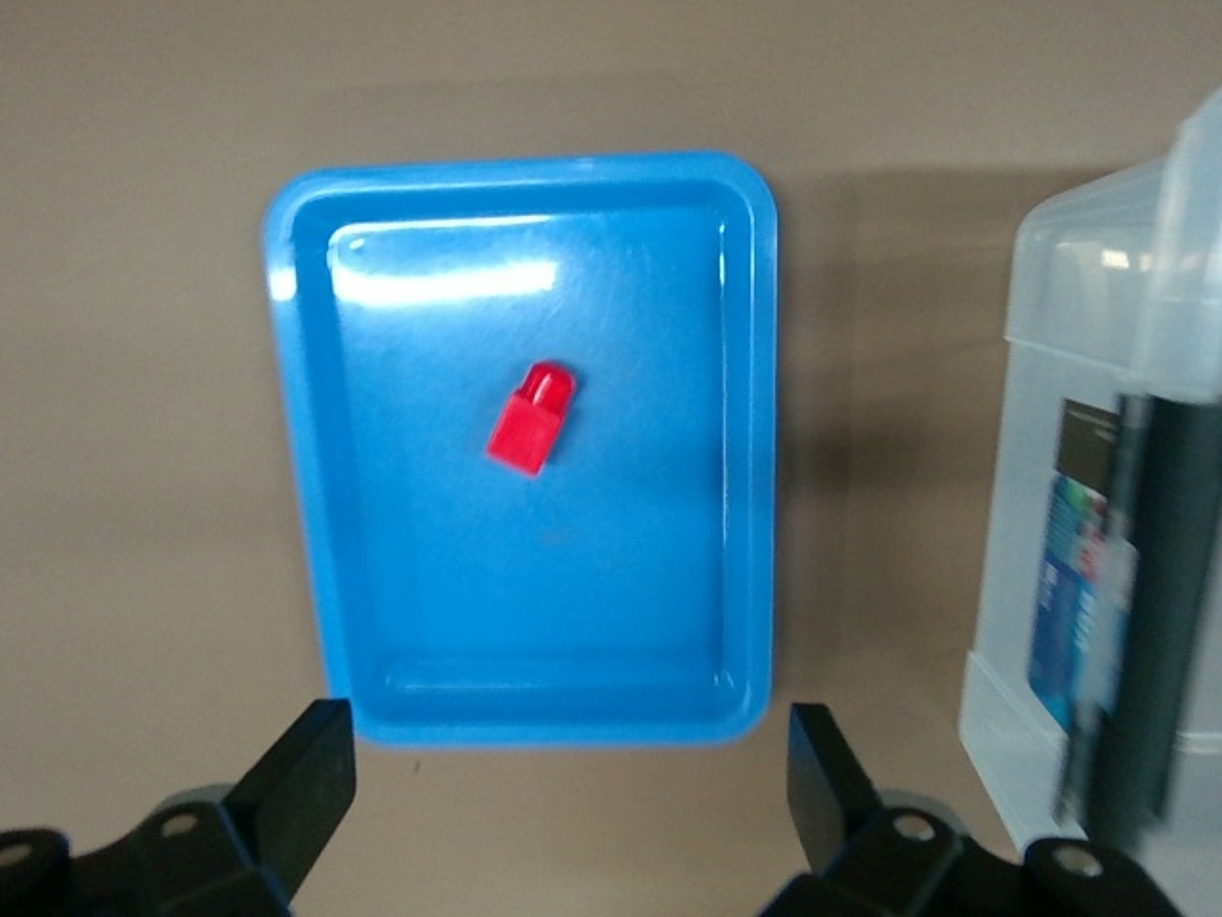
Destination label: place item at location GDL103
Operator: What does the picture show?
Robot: A small red block lies in a shallow blue tray on a brown surface, with a clear plastic container to the right and black gripper fingers at the bottom.
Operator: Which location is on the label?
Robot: GDL103
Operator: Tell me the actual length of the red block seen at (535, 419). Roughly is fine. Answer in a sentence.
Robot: The estimate for the length of the red block seen at (535, 419) is 6 cm.
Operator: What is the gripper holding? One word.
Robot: Nothing
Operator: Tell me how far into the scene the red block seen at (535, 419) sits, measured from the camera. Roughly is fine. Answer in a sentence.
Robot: From where the picture was taken, the red block seen at (535, 419) is about 40 cm away.
